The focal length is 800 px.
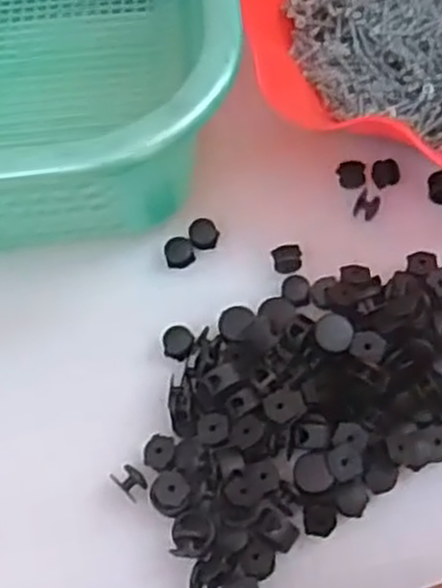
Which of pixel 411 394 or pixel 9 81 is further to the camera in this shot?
pixel 9 81

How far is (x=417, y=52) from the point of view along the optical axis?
382mm

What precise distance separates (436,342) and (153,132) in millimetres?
138

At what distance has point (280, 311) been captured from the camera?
13.76 inches

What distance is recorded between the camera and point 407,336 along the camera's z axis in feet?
1.053

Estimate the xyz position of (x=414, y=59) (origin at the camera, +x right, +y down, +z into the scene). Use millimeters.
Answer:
(94, -113, 382)

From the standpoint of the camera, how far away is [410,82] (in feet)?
1.255

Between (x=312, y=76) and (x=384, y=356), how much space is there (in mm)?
148

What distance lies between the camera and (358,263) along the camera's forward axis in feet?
1.188

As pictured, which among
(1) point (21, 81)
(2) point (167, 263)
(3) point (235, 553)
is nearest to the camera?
(3) point (235, 553)

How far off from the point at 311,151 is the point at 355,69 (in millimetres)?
46

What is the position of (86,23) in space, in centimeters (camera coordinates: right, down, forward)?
(-7.4, -15.0, 45.6)

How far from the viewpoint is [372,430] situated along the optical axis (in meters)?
0.320

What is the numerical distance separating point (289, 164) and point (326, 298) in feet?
0.248

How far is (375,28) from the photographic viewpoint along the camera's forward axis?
1.276ft

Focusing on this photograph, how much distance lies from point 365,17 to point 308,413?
19.9 centimetres

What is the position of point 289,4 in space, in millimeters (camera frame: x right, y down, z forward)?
(36, -147, 408)

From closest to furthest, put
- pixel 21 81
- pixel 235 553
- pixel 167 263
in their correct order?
1. pixel 235 553
2. pixel 167 263
3. pixel 21 81

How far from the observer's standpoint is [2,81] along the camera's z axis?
0.444 m

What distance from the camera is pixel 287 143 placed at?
1.281 feet

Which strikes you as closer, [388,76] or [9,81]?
[388,76]

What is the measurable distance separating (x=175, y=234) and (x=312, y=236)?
0.065 metres

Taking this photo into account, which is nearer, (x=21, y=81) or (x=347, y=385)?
(x=347, y=385)
